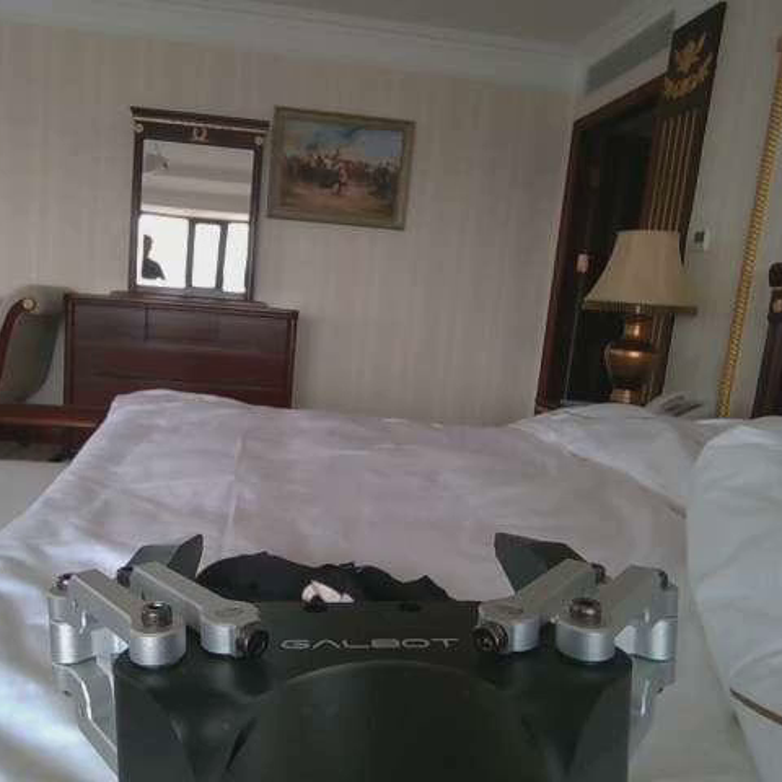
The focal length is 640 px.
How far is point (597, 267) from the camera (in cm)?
370.7
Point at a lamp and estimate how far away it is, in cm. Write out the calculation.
Position in the image: (644, 284)
Opposite edges: (606, 367), (677, 233)
Span in the image = sqrt((677 - 606)^2 + (367 - 233)^2) = 152 px
Actual span: about 59.0 cm
Depth = focal length * actual span / span in the image = 640 * 59.0 / 152 = 248.4 cm
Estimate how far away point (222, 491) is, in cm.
99.5
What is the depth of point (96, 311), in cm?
318.4
